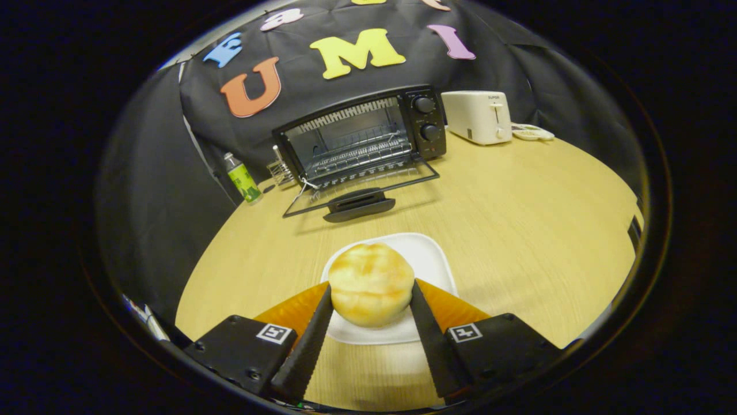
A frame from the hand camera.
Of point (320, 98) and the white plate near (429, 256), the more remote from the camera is point (320, 98).
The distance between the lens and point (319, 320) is 8.9 centimetres.
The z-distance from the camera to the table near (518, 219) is 17.9 centimetres.
